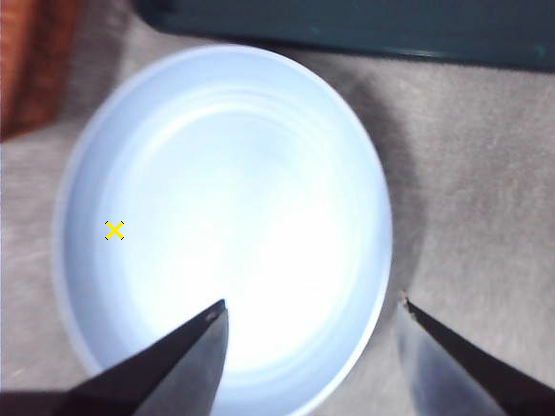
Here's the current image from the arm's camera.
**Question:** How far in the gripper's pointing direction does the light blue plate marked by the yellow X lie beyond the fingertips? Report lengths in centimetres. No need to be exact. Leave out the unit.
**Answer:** 15

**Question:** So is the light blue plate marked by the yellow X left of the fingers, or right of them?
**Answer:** left

